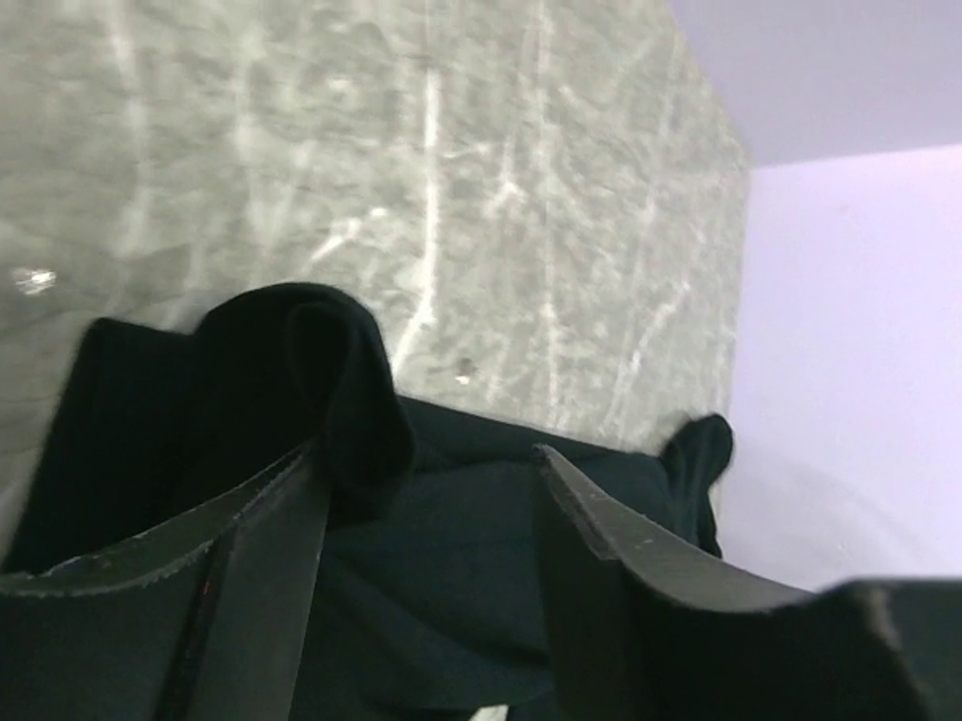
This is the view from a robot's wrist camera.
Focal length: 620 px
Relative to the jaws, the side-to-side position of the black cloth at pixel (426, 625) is 0.5 cm to the left.
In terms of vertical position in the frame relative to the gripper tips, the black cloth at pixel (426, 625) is further down.
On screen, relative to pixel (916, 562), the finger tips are higher.
